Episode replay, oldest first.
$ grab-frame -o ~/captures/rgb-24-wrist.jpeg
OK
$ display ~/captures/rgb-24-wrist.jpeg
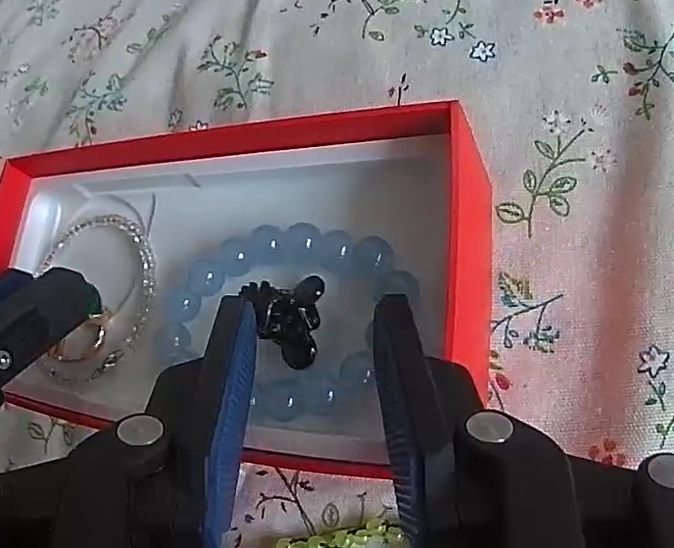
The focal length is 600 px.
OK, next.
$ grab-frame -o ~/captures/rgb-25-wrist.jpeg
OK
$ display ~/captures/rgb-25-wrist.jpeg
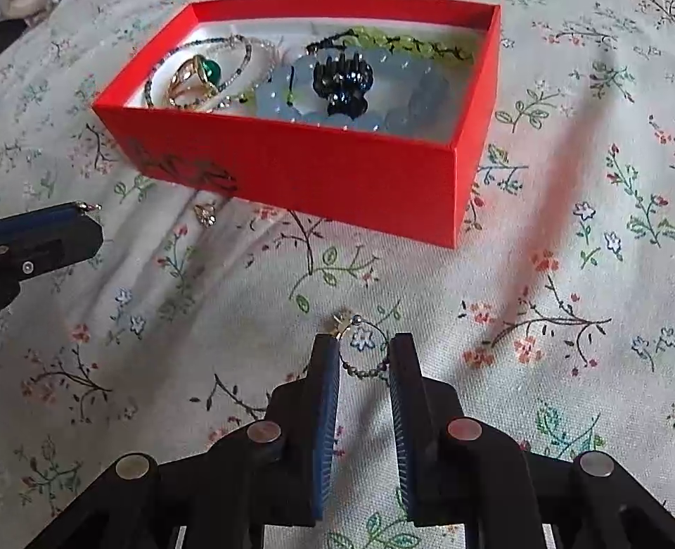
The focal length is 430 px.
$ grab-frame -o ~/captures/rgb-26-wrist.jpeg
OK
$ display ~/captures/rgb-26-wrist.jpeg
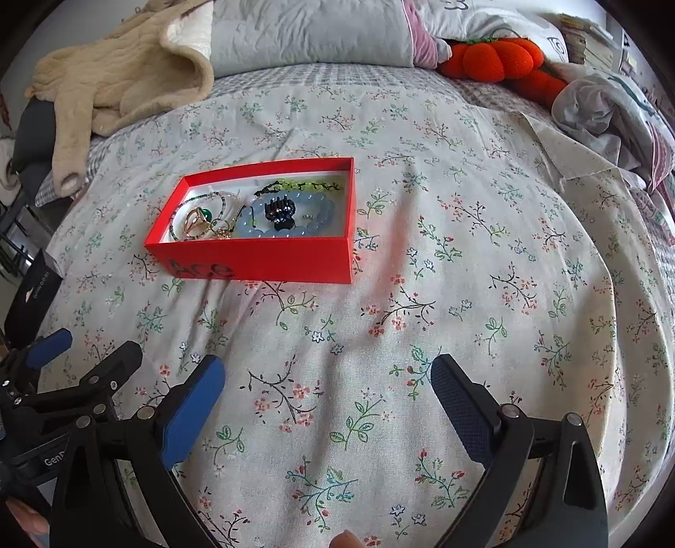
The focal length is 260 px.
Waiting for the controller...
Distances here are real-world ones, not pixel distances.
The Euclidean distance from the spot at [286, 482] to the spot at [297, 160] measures 251 millimetres.
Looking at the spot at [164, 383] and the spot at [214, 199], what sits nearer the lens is the spot at [164, 383].
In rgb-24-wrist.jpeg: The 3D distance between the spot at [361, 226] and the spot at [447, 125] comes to 37 millimetres.
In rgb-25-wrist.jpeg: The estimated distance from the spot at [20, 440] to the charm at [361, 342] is 176 millimetres.
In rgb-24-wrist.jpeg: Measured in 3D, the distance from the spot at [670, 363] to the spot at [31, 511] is 164 millimetres.
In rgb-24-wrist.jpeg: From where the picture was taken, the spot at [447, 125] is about 155 millimetres away.
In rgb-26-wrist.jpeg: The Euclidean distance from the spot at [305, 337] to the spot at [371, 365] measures 54 millimetres.
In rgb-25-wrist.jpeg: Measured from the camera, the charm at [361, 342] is 160 millimetres away.
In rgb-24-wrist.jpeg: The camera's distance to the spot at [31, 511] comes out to 70 millimetres.
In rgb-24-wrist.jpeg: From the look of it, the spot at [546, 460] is 72 millimetres from the camera.
